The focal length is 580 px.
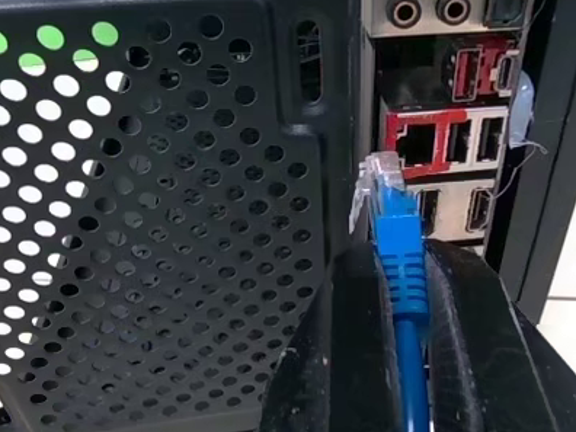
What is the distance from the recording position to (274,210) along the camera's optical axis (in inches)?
6.45

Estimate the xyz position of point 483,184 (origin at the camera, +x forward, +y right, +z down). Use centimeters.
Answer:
(16.9, 5.9, -1.0)

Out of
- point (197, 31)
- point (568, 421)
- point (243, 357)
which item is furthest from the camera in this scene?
point (243, 357)

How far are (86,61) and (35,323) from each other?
0.286ft

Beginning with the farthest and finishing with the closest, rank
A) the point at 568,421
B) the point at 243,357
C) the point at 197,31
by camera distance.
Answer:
the point at 243,357 → the point at 197,31 → the point at 568,421

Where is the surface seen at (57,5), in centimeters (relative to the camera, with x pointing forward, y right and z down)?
(12.1, -4.7, -4.4)

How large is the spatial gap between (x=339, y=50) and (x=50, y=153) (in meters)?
0.074

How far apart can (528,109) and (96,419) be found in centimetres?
17.8

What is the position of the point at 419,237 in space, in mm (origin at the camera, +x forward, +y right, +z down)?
(91, 21, 4)

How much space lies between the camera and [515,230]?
0.595 feet

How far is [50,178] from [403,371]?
10.6 centimetres

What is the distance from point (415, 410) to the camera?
0.246 ft

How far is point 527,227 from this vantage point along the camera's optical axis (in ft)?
0.595

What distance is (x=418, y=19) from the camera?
0.438 ft

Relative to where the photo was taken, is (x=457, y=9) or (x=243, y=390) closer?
(x=457, y=9)

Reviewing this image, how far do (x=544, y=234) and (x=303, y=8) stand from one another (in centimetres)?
11.3

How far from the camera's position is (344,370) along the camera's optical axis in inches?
2.57

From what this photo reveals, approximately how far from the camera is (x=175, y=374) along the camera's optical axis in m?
0.204

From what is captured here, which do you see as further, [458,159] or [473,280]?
[458,159]

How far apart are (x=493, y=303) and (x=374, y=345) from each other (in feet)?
0.055

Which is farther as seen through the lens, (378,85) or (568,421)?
(378,85)

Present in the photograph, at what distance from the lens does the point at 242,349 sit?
7.84 inches

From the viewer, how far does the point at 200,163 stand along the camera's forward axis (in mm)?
150
